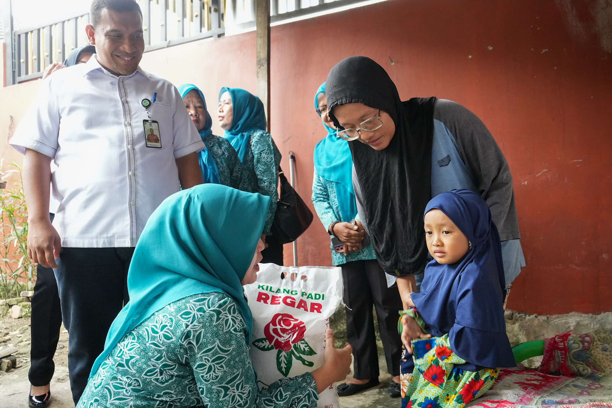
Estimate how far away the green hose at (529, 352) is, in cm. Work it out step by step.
Edge pixels: (513, 354), (544, 343)
Physical size ≈ 10.9 cm
Size in pixels = √((544 - 513)² + (354 - 343)²) = 33 px
Focal length ≈ 460 px
Distance from the camera = focal length × physical size / size in pixels = 460 × 10.9 / 33 = 151.9 cm
